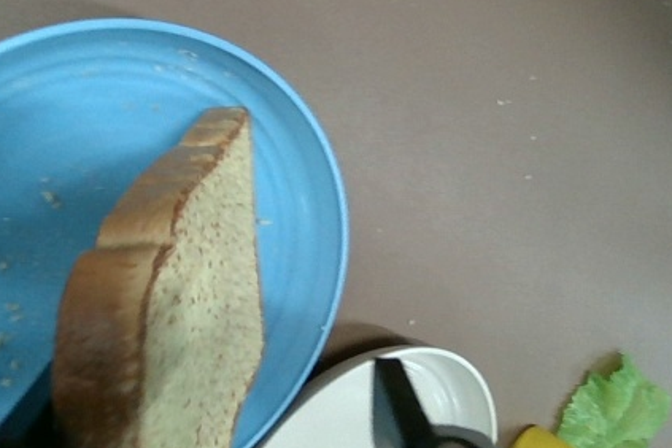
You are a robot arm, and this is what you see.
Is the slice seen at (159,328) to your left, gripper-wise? Yes
